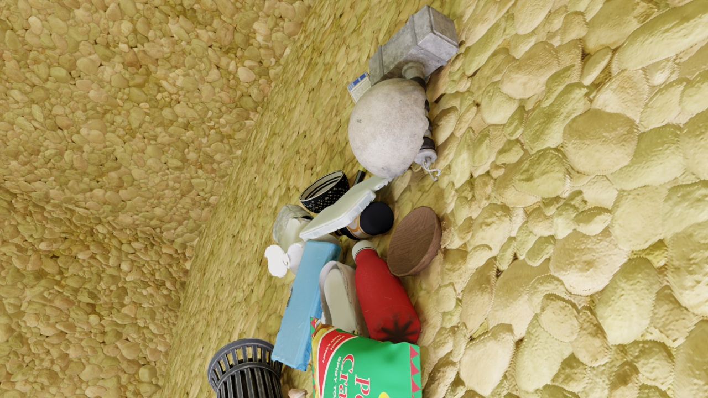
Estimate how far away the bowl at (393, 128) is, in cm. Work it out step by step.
Opposite edges: (388, 79), (388, 179)
Physical span parallel to the image plane ≈ 17.2 cm
Span in pixels = 179 - 79 = 100 px
Focal length ≈ 510 px
Distance from the camera = focal length · physical span / span in pixels = 510 · 17.2 / 100 = 87.7 cm
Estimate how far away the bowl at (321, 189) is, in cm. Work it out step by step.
Opposite edges: (304, 207), (346, 175)
Physical span parallel to the image plane ≈ 12.1 cm
Span in pixels = √((346 - 304)² + (207 - 175)²) = 53 px
Distance from the camera = focal length · physical span / span in pixels = 510 · 12.1 / 53 = 116.4 cm
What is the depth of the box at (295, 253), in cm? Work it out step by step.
Opposite edges: (264, 257), (338, 244)
Physical span parallel to the image plane ≈ 16.0 cm
Span in pixels = √((338 - 264)² + (257 - 244)²) = 75 px
Distance from the camera = focal length · physical span / span in pixels = 510 · 16.0 / 75 = 108.8 cm
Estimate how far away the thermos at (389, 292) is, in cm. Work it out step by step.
Opposite edges: (366, 240), (398, 342)
Physical span parallel to the image plane ≈ 17.1 cm
Span in pixels = √((398 - 366)² + (342 - 240)²) = 107 px
Distance from the camera = focal length · physical span / span in pixels = 510 · 17.1 / 107 = 81.5 cm
